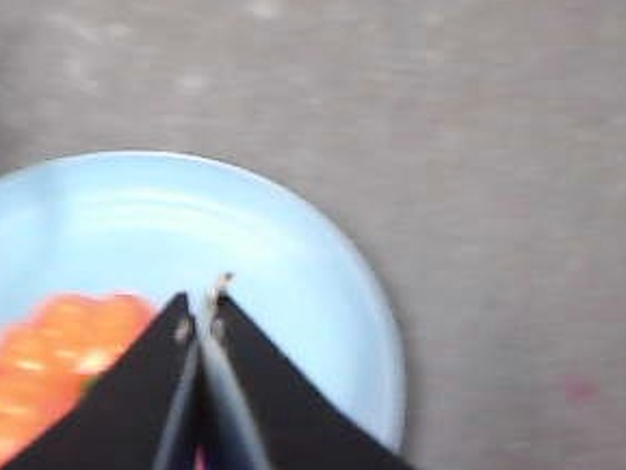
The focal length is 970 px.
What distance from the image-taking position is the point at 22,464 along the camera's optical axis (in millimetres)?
85

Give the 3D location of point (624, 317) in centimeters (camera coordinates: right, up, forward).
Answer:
(11.4, -2.9, 38.2)

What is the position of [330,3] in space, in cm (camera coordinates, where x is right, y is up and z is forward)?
(0.9, 11.8, 49.1)

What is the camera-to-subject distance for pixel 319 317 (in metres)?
0.372

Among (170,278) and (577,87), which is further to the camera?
(577,87)

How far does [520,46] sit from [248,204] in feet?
0.546

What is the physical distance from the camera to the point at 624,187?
1.376ft

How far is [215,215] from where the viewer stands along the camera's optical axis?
39.4 centimetres

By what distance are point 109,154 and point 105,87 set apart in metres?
0.072

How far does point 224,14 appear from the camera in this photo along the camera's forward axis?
0.485 meters

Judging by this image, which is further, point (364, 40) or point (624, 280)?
point (364, 40)

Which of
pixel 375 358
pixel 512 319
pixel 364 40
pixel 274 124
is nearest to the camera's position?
pixel 375 358

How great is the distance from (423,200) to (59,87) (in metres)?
0.179

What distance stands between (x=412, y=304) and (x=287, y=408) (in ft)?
0.948

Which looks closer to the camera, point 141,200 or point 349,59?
point 141,200

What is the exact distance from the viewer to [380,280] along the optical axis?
39.1 centimetres

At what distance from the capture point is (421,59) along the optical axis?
465 mm

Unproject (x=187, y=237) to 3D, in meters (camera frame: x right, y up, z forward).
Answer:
(-0.051, -0.001, 0.395)

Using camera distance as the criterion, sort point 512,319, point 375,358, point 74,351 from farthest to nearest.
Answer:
1. point 512,319
2. point 375,358
3. point 74,351

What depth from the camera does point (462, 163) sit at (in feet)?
1.398

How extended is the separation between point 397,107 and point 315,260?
10.3 cm

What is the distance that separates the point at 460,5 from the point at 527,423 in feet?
0.730

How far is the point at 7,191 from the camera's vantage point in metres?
0.384
